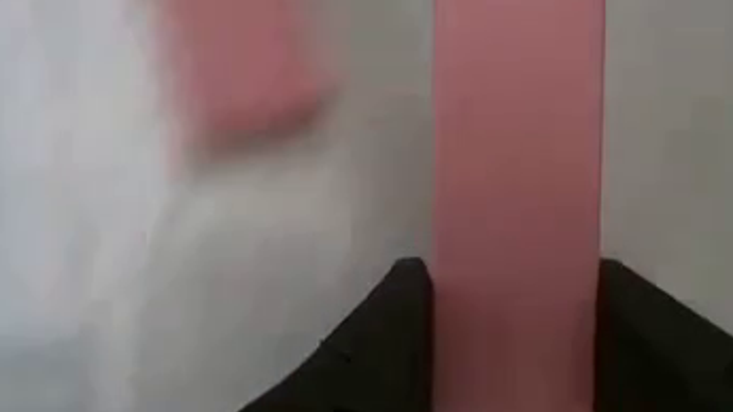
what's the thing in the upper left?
A blurry pink block-like object.
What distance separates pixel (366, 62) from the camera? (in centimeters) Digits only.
14.0
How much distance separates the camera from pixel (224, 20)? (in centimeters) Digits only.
12.1
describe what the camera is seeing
A long pink bar-shaped piece runs down the right of center between two dark gripper fingers, with a second, blurry pink piece at upper left over a pale grayish surface.
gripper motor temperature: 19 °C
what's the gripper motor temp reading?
The gripper motor is at 19 °C.
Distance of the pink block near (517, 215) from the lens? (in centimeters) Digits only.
9.1
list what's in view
Two pink block-like pieces, a pair of black gripper fingers and a pale gray surface.
